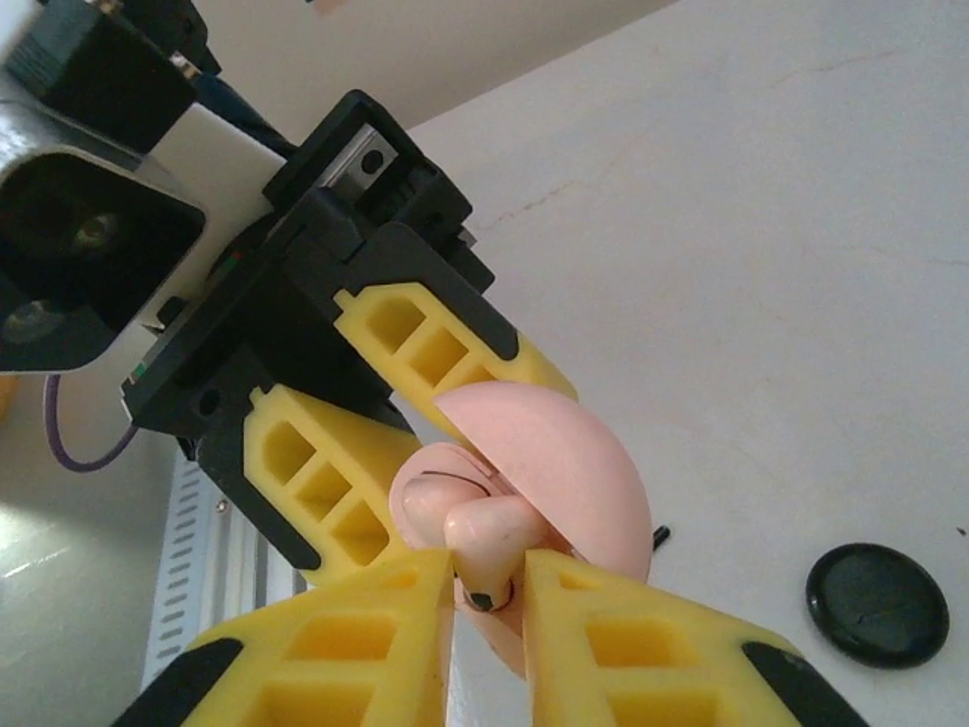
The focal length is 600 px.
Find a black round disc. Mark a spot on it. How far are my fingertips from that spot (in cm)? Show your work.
Where the fingertips would meet: pixel (490, 576), depth ≈ 9.4 cm
Black round disc: pixel (875, 605), depth ≈ 24.0 cm
Forward = object depth - fingertip depth = 24.0 - 9.4 = 14.6 cm
Right of the fingertips ≈ 15.9 cm
Down from the fingertips ≈ 6.5 cm
Distance = √(forward² + right² + down²) = √(14.6² + 15.9² + 6.5²) = 22.5 cm
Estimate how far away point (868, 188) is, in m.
0.373
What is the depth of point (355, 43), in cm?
61.2
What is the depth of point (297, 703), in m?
0.058
